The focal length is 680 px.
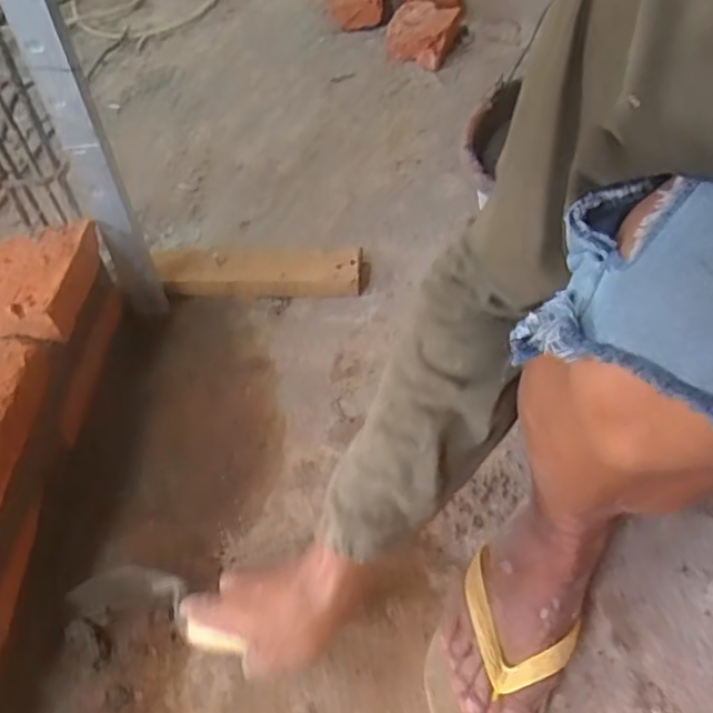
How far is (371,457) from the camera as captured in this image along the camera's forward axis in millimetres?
443

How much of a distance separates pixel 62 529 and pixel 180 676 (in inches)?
7.28

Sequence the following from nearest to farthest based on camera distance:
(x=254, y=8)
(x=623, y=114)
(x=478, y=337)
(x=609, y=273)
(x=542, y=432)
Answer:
(x=623, y=114) < (x=609, y=273) < (x=542, y=432) < (x=478, y=337) < (x=254, y=8)

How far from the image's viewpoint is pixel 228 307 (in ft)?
2.710

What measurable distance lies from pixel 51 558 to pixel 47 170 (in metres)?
0.396

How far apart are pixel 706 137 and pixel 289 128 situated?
0.908m

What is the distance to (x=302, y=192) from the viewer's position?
0.956 meters

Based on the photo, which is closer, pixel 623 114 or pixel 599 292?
pixel 623 114

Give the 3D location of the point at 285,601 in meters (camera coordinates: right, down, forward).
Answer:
(-0.047, 0.162, 0.449)

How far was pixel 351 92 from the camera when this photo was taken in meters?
1.115

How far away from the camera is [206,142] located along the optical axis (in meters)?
1.016

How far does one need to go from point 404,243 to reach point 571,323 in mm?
651

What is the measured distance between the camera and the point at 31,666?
22.87 inches

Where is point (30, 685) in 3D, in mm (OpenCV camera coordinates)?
(-277, 280, 572)

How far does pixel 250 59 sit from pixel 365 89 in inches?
8.45

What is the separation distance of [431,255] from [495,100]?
0.202m

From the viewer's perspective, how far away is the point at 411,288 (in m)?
0.839

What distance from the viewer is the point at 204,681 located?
1.872 ft

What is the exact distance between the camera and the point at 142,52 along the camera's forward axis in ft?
3.916

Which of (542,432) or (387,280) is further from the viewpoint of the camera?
(387,280)

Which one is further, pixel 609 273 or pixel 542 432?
pixel 542 432

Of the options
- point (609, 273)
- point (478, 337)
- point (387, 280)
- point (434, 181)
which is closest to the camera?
point (609, 273)

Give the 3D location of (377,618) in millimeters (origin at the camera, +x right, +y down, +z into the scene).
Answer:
(18, 232, 604)
